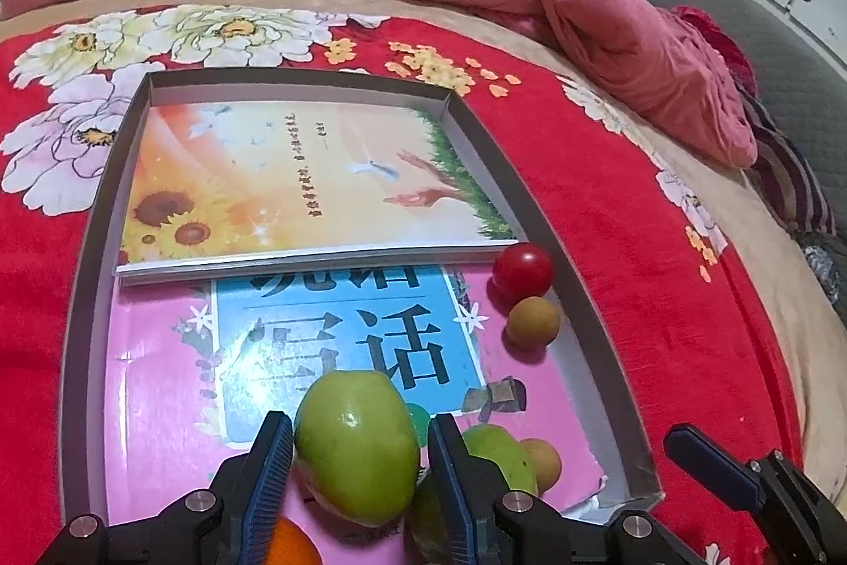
[request] If the robot collected items in top-down order as shown in the photo, which of the large smooth green fruit at pixel (355, 433) or the red fruit at pixel (520, 267) would be collected later?
1) the red fruit
2) the large smooth green fruit
[reply] 2
[request] Tapping the large smooth green fruit at pixel (355, 433) on its right side as the camera sees it: will that move the large smooth green fruit at pixel (355, 433) away from the red fruit at pixel (520, 267)?
1) no
2) yes
[reply] 2
[request] Would a stick that only spans the distance from the camera to the large smooth green fruit at pixel (355, 433) be long enough to touch the red fruit at pixel (520, 267) from the camera?
1) no
2) yes
[reply] 1
[request] If the image's left-right axis were reversed, which side of the red fruit at pixel (520, 267) would the large smooth green fruit at pixel (355, 433) be on: right or left?
1) right
2) left
[reply] 1
[request] Which wording, farther from or closer to, turns 'the large smooth green fruit at pixel (355, 433) is ___ the lens than the red fruit at pixel (520, 267)' into an incorrect statement?
1) closer to
2) farther from
[reply] 2
